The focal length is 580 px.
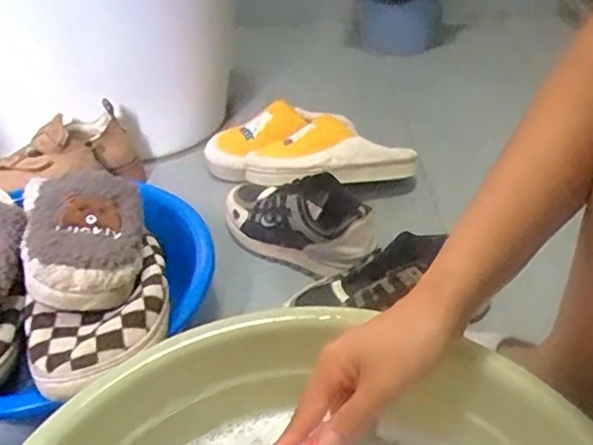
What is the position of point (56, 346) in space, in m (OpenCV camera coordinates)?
(-0.199, 0.103, 0.477)

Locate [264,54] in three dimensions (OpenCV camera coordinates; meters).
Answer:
(-0.062, -0.325, 1.119)

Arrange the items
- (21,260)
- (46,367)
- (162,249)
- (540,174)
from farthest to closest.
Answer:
1. (162,249)
2. (21,260)
3. (46,367)
4. (540,174)

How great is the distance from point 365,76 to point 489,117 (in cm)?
31.8

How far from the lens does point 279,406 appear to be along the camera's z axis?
48.1 centimetres

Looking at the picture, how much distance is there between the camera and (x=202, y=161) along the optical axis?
39.75 inches

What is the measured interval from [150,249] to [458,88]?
3.233ft

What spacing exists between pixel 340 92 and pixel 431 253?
2.342ft

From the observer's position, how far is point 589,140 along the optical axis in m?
0.357

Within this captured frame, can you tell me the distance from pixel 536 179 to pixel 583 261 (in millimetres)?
92

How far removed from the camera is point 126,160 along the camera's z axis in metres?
0.867

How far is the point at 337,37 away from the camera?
1288 mm

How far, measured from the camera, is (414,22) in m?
1.357

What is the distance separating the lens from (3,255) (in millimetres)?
524

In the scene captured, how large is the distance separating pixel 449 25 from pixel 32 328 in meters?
1.182

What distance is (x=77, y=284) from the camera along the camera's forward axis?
0.488 meters

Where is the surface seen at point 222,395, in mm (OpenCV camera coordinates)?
(-59, 138, 461)

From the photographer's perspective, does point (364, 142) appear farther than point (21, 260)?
Yes

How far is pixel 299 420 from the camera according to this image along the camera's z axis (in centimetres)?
37.6

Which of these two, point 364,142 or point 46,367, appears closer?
point 46,367

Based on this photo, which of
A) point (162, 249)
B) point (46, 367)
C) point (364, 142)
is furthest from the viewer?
point (364, 142)

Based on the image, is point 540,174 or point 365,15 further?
point 365,15

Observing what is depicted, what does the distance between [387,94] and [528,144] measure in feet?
3.180
